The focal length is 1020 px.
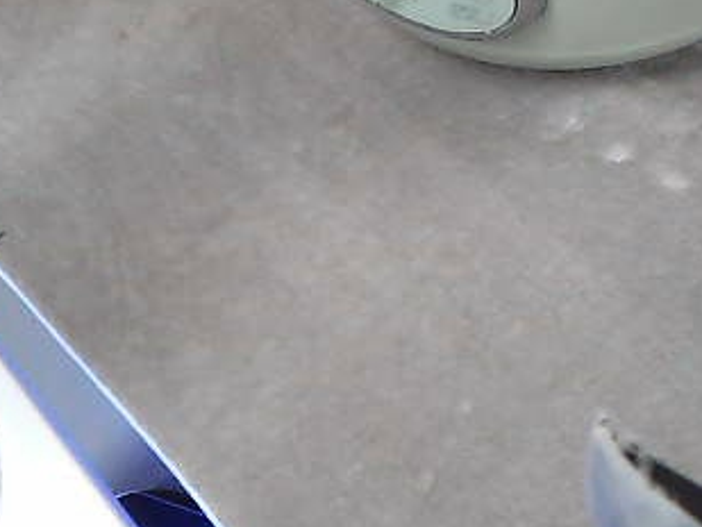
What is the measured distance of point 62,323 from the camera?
43.9cm

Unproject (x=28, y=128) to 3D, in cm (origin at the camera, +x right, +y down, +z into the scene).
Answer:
(-15.4, -6.5, 48.3)

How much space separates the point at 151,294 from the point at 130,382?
40 millimetres

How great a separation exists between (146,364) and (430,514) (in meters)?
0.133

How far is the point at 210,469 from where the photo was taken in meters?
0.403

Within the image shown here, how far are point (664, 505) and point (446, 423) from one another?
28.5 centimetres

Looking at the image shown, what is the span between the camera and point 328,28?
18.83 inches

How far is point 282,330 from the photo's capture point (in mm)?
422

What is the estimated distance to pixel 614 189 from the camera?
0.424m

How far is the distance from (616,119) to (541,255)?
0.070 meters

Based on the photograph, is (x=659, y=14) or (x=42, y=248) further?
(x=42, y=248)

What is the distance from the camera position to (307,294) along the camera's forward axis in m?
0.427

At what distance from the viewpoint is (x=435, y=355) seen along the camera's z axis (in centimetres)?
40.8

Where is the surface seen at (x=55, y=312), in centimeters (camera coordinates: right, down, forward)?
(-12.8, 2.1, 44.1)

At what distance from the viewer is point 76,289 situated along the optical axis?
0.444 m

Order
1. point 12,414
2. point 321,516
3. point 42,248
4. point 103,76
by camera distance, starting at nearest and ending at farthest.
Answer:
1. point 321,516
2. point 12,414
3. point 42,248
4. point 103,76

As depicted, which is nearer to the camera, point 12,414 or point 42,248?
point 12,414

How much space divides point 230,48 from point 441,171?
0.402 ft

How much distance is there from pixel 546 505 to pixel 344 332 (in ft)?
0.338

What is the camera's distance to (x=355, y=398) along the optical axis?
406mm

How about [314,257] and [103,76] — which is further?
[103,76]

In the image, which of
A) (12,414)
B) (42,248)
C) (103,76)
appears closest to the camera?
(12,414)

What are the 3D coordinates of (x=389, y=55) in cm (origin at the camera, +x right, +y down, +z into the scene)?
(1.8, -9.5, 46.7)
